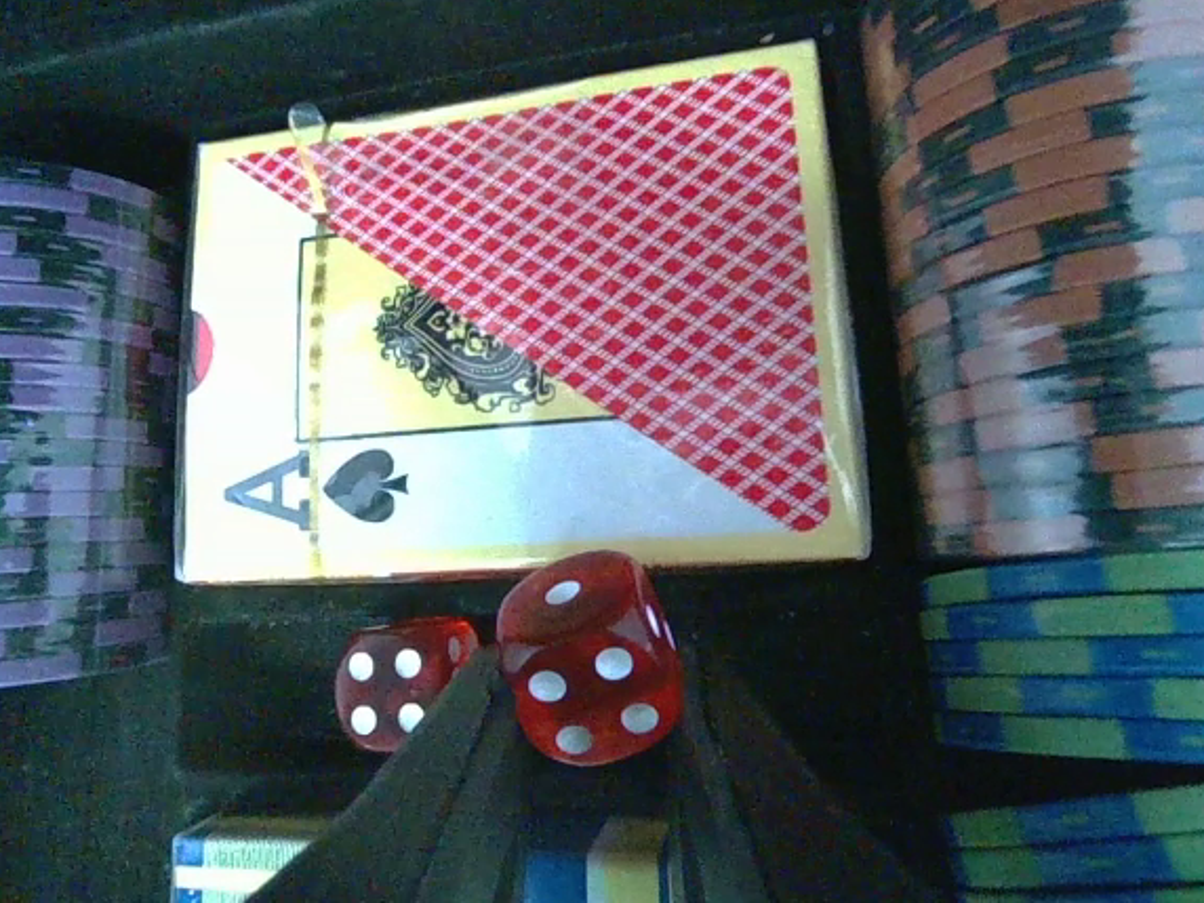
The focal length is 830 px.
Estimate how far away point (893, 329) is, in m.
0.096
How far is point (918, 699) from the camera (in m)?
0.095
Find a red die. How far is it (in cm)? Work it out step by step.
Location: (590, 659)
Edges: (557, 562), (622, 757)
Apparent size = sqrt((622 - 557)**2 + (757 - 562)**2) = 206 px
True size ~ 2.1 cm
Distance = focal length * true size / apparent size = 830 * 2.1 / 206 = 8.5 cm
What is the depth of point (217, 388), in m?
0.115
